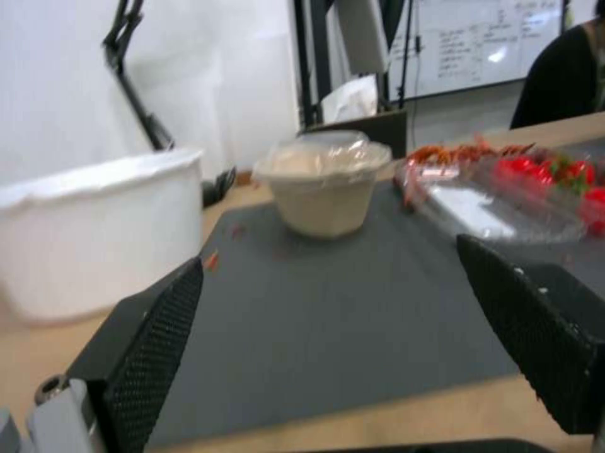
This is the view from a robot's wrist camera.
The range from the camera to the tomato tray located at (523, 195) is 0.291 meters.
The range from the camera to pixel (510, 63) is 2.550 meters.
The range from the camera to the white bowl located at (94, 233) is 0.260 meters.
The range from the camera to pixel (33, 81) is 0.666 meters.
